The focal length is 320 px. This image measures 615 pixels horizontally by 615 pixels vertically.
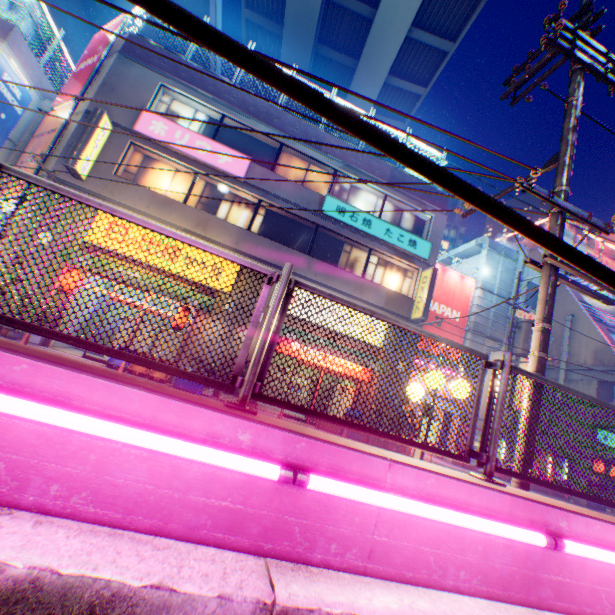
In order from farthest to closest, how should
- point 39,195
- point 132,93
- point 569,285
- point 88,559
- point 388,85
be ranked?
point 388,85 > point 132,93 > point 39,195 > point 569,285 > point 88,559

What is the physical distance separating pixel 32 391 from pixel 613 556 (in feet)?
15.3

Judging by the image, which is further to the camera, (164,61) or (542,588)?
(164,61)

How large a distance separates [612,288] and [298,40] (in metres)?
27.7

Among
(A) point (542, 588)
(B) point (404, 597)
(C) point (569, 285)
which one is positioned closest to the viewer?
(B) point (404, 597)

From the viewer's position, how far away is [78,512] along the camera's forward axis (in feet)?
6.29

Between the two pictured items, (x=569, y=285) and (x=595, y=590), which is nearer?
(x=595, y=590)

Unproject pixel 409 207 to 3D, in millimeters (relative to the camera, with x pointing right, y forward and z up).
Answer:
(5120, 16112, 5006)

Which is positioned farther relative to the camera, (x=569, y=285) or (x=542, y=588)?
(x=569, y=285)

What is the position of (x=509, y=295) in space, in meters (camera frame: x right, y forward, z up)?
(11.72, 18.59, 0.69)

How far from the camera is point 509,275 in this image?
1882 cm

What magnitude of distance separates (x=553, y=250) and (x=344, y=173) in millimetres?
15817

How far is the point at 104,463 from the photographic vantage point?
1.99m

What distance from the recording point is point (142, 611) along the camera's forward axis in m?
1.50

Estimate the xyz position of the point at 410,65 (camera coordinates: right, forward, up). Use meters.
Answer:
(7.29, 22.85, 17.11)

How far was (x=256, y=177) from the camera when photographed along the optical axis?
13.9 metres

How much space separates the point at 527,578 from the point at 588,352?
21497mm

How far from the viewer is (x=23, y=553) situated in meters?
1.45

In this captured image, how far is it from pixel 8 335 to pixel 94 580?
12.3 metres

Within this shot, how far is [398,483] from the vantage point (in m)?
2.50

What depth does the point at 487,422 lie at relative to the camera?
3410mm

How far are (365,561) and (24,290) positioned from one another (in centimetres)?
1348

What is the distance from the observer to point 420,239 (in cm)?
1572
